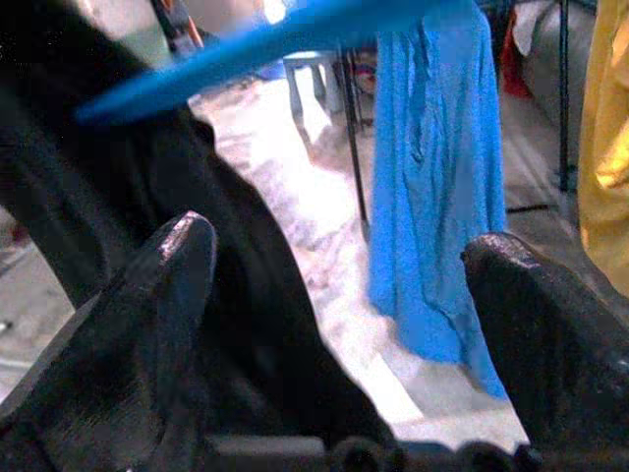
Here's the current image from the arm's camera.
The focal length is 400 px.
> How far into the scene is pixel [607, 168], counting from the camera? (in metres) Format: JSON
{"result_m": 0.624}
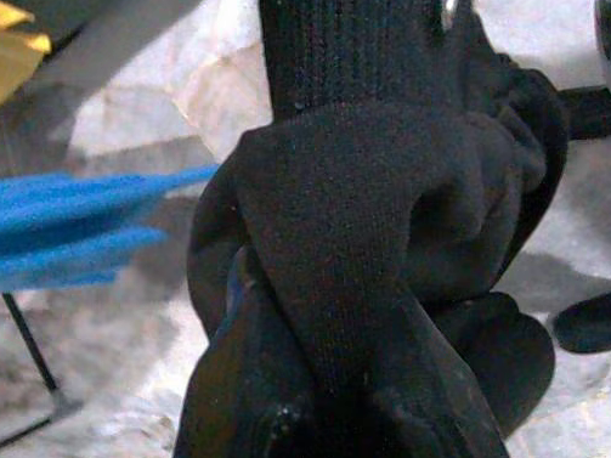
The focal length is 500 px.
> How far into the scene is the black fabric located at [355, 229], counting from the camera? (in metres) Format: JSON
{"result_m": 0.063}
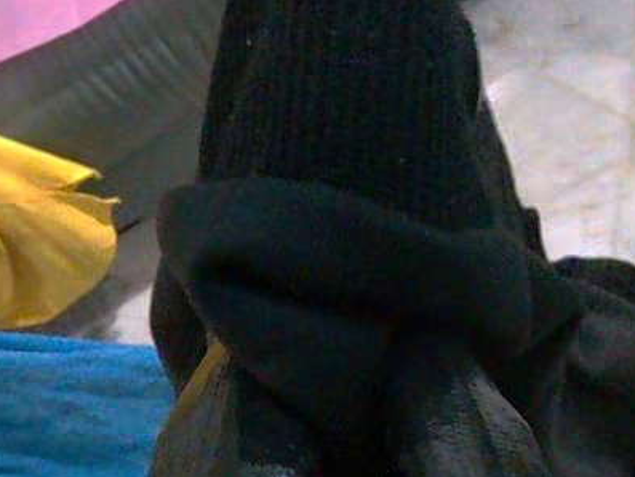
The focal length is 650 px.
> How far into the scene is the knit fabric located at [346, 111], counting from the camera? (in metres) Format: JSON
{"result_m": 0.072}
